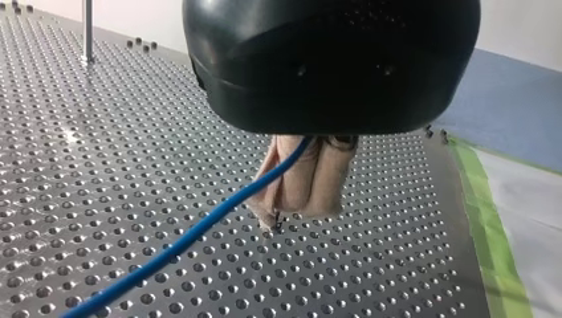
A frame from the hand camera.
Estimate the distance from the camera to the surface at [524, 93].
90.7cm

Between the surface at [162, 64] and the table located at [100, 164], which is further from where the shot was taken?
the surface at [162, 64]

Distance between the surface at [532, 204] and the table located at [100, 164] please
52.9cm

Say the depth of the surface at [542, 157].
71.7cm

